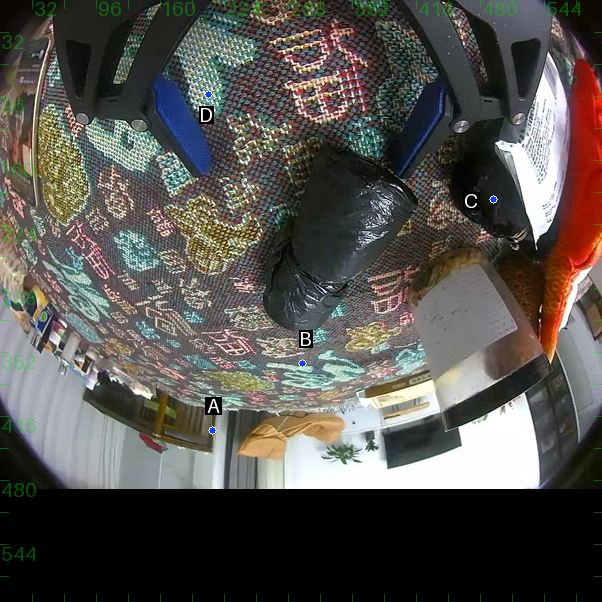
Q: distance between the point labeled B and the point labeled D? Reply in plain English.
Roughly 27.5 cm in a straight line.

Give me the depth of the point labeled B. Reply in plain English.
I'd say 25.1 cm.

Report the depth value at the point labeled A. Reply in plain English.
Somewhere near 153.0 cm.

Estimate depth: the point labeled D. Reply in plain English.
Depth: 8.8 cm.

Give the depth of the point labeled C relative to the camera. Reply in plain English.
About 8.8 cm from the camera.

